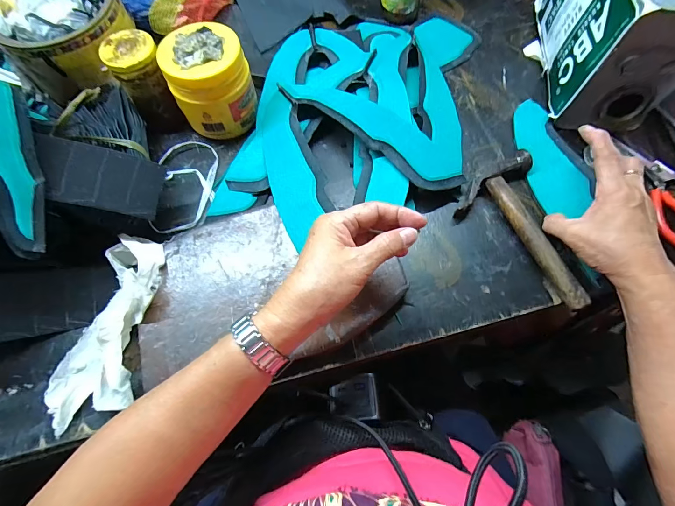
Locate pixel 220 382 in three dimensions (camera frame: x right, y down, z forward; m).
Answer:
(-0.082, 0.090, 0.240)

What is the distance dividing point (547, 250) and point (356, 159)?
23.7 cm

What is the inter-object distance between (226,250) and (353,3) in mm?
454

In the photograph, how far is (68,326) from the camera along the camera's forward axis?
364 mm

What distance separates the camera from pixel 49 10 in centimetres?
39.7

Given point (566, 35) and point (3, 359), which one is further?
point (566, 35)

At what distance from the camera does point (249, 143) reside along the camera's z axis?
44.3 cm

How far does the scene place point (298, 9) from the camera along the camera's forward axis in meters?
0.526

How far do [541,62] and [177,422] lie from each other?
0.607 m

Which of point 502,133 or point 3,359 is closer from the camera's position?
point 3,359

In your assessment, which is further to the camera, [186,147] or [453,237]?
[186,147]

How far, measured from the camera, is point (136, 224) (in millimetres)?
376

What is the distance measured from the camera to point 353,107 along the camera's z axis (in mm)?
427

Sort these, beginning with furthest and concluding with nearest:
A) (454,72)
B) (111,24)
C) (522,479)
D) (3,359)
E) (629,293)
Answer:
(454,72) → (111,24) → (3,359) → (629,293) → (522,479)

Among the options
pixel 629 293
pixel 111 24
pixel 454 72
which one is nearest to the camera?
pixel 629 293

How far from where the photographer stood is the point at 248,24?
1.642 feet

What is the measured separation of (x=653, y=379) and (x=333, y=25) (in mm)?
576

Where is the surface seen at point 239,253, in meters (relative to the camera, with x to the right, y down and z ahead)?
(-0.106, 0.001, 0.371)

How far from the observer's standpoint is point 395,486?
0.847 feet

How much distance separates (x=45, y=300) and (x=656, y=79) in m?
0.703

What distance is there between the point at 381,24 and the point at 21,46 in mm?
457

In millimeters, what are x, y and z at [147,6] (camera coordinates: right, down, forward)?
(-265, -343, 478)

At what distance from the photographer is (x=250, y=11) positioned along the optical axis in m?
0.514
